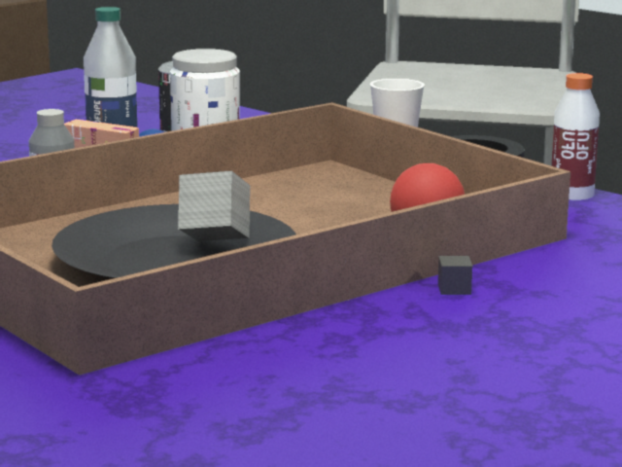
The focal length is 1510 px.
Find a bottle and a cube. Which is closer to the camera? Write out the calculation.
Bottle: pixel (576, 135), depth ≈ 173.6 cm
Cube: pixel (455, 274), depth ≈ 144.9 cm
Comparison: 144.9 < 173.6
Closer to the camera: cube
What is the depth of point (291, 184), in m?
1.803
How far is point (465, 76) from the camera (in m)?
3.197
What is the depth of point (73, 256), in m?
1.497
